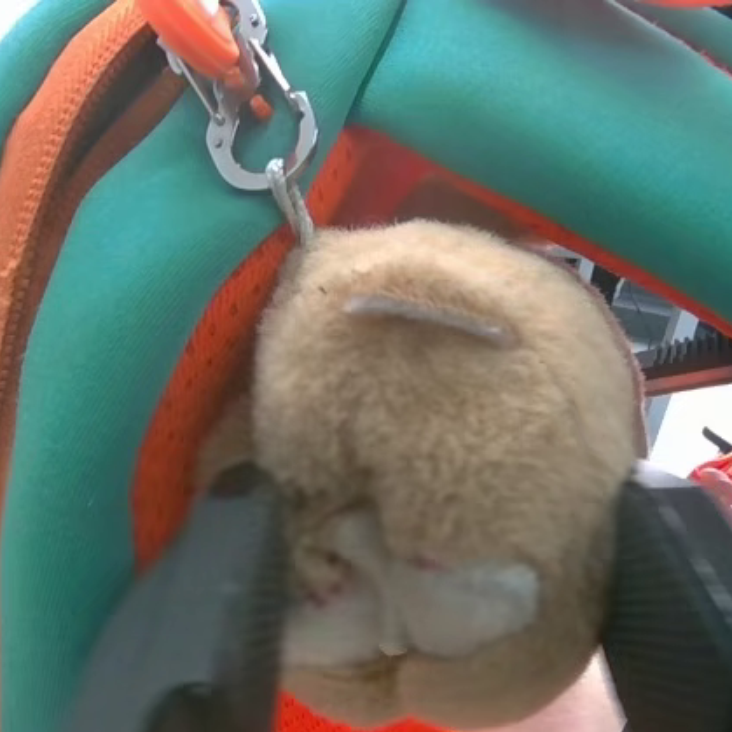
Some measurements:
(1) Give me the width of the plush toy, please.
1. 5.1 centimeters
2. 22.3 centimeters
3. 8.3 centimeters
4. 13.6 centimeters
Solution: 1
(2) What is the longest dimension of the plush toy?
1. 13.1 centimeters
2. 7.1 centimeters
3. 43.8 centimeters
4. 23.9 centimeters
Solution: 2
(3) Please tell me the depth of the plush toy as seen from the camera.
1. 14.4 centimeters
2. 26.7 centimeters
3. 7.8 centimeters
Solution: 3
